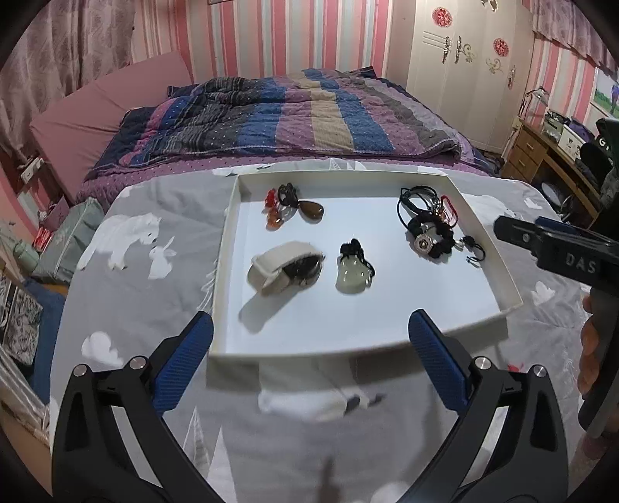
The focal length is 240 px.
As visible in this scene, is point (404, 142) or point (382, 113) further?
point (382, 113)

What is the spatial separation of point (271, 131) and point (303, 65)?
1.810 m

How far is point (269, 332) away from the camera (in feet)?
0.690

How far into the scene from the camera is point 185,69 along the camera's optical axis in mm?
1816

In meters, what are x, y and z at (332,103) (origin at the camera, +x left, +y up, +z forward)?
(-0.138, 0.841, 1.221)

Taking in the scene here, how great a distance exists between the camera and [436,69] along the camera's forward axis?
1.516 meters

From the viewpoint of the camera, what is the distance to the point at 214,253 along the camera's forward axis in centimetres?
26.5

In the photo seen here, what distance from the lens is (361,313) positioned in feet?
0.738

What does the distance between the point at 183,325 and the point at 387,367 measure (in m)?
0.199

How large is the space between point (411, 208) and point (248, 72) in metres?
2.645

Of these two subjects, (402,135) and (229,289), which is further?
(402,135)

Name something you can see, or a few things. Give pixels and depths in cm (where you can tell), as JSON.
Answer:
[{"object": "pale green pendant", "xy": [350, 277], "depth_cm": 24.0}, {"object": "cream band", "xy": [278, 267]}, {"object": "white tray", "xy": [487, 248], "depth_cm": 25.3}, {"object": "brown stone", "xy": [311, 211], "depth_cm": 30.0}, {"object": "grey cloth", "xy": [147, 310], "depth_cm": 21.3}]

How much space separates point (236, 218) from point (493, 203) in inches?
17.64

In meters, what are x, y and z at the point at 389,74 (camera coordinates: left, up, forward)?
(-0.869, 1.855, 1.975)

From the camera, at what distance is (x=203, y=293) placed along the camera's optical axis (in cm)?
23.1

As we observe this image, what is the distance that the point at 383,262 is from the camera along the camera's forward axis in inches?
10.38

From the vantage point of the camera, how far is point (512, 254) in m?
0.274

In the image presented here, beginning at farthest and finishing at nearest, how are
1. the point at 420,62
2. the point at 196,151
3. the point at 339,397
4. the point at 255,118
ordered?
the point at 420,62 → the point at 255,118 → the point at 196,151 → the point at 339,397
